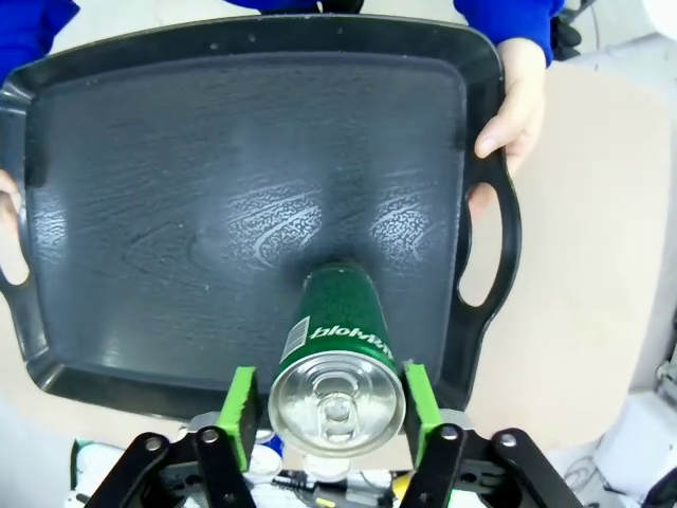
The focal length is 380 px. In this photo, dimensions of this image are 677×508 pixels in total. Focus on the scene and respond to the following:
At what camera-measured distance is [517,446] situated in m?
0.091

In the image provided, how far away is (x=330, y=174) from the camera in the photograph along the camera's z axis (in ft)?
0.985

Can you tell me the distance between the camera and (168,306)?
0.327m

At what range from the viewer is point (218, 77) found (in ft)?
0.918

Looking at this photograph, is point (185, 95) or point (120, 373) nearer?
point (185, 95)

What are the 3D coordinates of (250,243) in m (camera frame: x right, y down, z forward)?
(-0.074, -0.017, 0.314)

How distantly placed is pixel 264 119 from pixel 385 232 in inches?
5.27

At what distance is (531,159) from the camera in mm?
421

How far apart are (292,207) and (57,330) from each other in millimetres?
290

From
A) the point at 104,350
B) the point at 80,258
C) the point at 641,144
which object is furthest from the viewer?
the point at 641,144

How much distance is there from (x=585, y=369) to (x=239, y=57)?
61.5 centimetres

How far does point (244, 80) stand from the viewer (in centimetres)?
28.1

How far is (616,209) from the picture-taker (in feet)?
1.431

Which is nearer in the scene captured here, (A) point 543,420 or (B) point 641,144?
(B) point 641,144

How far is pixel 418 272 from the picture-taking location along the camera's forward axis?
12.53 inches

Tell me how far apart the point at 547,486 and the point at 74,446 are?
1020mm

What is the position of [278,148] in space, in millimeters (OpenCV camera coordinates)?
(-48, -92, 296)

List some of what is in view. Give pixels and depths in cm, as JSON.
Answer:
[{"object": "tray", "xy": [160, 158], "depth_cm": 29.6}]
